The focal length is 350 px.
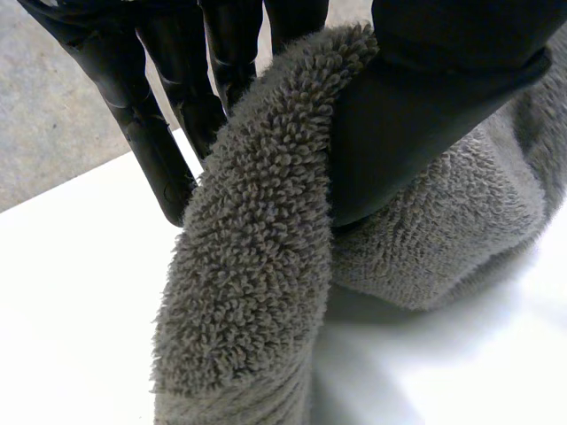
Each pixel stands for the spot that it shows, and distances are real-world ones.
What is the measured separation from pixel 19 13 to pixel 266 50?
0.449 m

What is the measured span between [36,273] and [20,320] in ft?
0.261

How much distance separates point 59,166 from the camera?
66.1cm

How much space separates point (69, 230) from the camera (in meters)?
0.536

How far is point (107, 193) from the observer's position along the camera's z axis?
23.52 inches

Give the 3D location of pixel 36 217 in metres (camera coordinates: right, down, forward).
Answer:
(-0.420, 0.003, 0.584)

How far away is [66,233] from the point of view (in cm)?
53.1

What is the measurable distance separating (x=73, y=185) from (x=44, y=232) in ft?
0.436

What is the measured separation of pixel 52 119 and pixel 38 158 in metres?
0.079

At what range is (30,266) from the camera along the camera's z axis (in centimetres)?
48.2

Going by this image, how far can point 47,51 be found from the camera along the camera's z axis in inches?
23.46

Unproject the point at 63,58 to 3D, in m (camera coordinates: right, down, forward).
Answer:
(-0.391, -0.278, 0.610)

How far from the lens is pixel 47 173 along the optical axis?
65.5 centimetres

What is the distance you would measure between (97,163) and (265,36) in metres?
0.450

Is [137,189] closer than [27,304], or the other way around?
[27,304]

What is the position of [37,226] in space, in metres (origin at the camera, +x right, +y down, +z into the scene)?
(-0.402, 0.018, 0.561)

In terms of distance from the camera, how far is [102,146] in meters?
0.687

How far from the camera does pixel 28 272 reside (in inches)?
18.58
